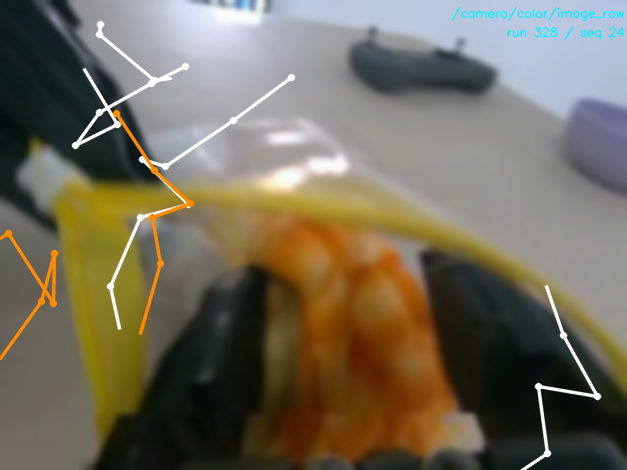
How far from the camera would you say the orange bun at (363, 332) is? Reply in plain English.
Depth: 4 in.
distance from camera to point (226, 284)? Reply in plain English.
3 in.
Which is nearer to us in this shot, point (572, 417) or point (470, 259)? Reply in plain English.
Point (572, 417).
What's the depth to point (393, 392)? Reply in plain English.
The camera is 4 in from point (393, 392).
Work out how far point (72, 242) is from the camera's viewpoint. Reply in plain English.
3 in or so.
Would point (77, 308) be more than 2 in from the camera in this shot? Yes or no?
Yes
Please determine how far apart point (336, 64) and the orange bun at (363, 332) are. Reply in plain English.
It's about 15 in.
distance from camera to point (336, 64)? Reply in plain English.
Close to 17 in.
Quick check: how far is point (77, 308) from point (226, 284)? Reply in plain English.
approx 1 in
